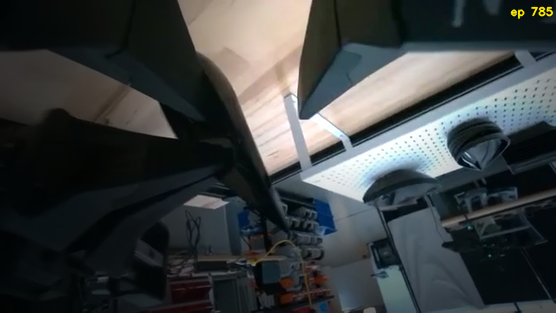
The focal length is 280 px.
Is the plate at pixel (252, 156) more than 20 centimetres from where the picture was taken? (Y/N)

N

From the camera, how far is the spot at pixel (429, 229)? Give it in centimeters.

390.2

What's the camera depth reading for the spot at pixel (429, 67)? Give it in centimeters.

42.7

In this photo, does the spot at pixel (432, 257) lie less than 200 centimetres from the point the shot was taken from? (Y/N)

N

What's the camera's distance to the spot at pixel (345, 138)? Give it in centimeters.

56.8

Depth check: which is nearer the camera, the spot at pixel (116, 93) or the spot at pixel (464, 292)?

spot at pixel (116, 93)

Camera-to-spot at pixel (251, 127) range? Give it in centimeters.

48.4

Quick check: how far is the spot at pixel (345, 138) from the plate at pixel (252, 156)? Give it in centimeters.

48.0

